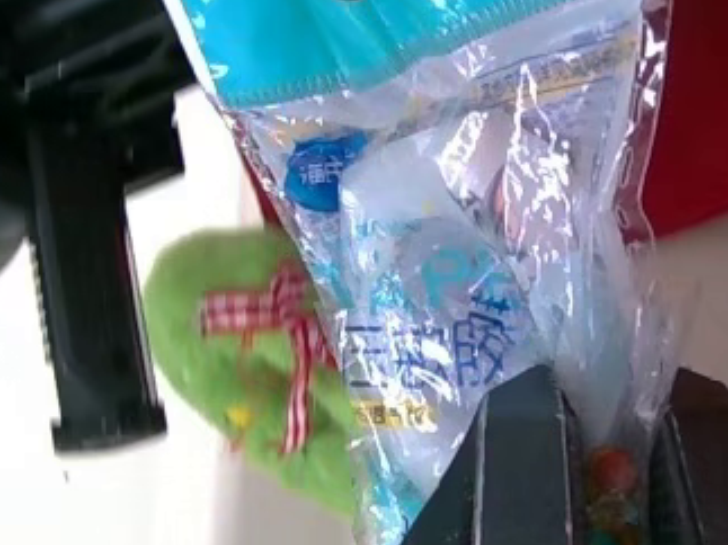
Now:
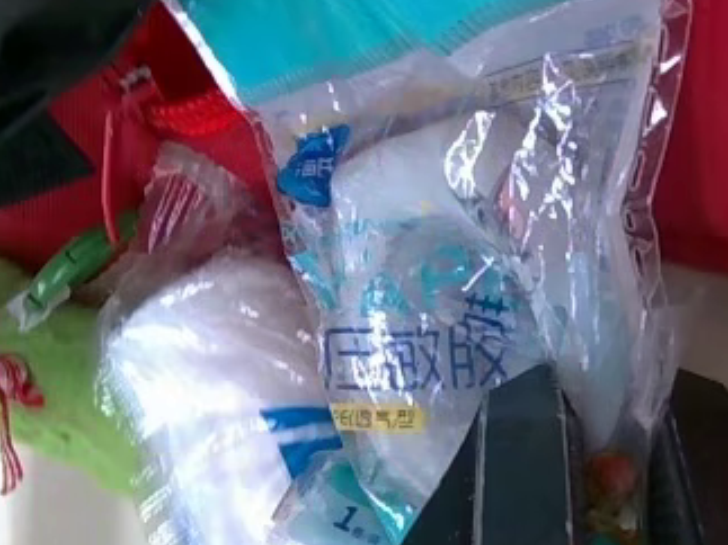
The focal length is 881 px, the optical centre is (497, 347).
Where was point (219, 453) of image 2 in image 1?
hidden
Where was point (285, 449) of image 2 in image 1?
hidden
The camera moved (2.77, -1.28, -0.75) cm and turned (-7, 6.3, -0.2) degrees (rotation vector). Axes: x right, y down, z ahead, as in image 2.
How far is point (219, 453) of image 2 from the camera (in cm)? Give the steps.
In image 1: hidden, so can't triangulate
Estimated depth ≈ 11.7 cm
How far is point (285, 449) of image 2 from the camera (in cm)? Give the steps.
In image 1: hidden, so can't triangulate
Estimated depth ≈ 11.3 cm
